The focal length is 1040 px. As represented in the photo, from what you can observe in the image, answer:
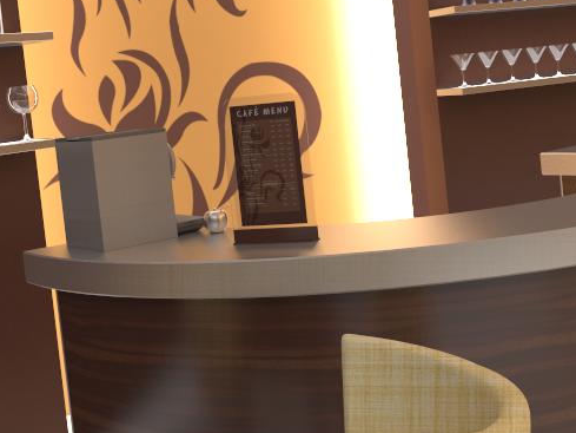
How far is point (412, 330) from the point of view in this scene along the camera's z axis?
271cm

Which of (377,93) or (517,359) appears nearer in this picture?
(517,359)

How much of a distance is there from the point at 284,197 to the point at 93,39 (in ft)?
8.87

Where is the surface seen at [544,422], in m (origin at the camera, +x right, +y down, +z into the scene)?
(0.67, 0.54, 2.75)

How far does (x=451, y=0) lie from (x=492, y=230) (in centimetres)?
304

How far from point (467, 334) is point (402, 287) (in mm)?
221

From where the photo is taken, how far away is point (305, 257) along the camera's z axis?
268 cm

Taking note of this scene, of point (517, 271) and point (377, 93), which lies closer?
point (517, 271)

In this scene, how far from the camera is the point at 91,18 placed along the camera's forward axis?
5299mm

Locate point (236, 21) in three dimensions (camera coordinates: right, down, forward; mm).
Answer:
(-287, -1072, 5725)

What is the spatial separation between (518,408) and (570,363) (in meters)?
1.11

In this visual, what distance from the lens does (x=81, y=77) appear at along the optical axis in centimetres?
530

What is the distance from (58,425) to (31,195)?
0.97 meters

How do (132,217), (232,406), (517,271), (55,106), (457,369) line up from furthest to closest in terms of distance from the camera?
1. (55,106)
2. (132,217)
3. (232,406)
4. (517,271)
5. (457,369)

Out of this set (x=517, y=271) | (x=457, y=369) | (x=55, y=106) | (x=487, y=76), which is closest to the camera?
(x=457, y=369)

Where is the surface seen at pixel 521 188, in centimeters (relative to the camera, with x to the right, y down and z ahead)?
(130, -16, 577)

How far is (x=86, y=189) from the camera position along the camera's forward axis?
3.18 metres

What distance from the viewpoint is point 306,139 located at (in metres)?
2.88

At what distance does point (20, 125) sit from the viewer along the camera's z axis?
14.3 feet

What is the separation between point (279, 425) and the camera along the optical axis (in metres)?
2.83

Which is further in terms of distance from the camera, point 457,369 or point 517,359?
point 517,359

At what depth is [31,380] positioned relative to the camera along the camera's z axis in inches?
174

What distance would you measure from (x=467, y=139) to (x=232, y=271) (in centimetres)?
314
